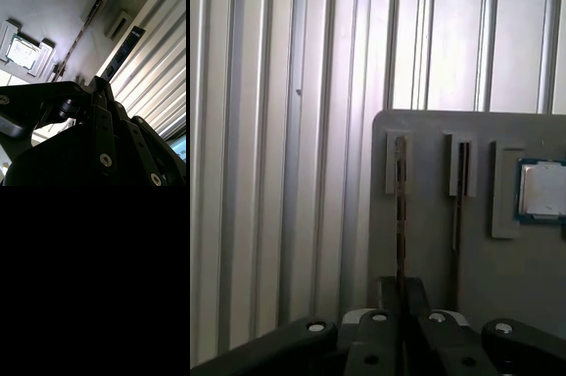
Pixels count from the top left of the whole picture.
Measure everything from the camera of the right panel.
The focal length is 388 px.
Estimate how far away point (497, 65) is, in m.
0.240
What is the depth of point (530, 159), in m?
0.228
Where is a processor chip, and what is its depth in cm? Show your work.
Location: (547, 190)
Endpoints: (544, 221), (549, 161)
Size in pixels = √((549 - 544)² + (221 - 161)²) = 60 px
Real size ≈ 3.5 cm
Distance = focal length × real size / size in pixels = 388 × 3.5 / 60 = 22.6 cm
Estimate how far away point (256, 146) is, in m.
0.247
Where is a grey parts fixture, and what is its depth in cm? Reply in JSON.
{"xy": [499, 293], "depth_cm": 24.1}
